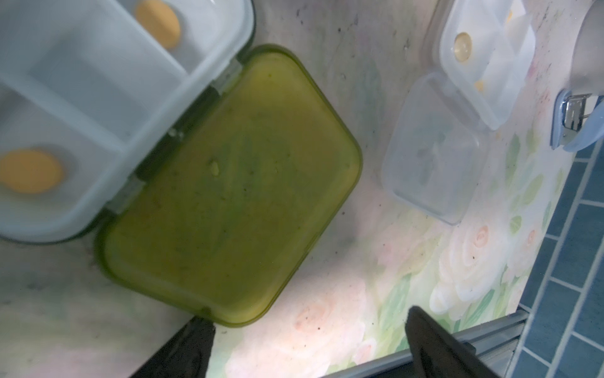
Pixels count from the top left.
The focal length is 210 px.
In the eye-in-hand camera, the up/down gap between the gripper's aim and the green lid near (210, 240) is 3.1 cm up.
The green lid near (210, 240) lies ahead of the gripper tips, along the gripper axis, by 1.0 cm.
The side of the gripper that the green lid near (210, 240) is on is the left.
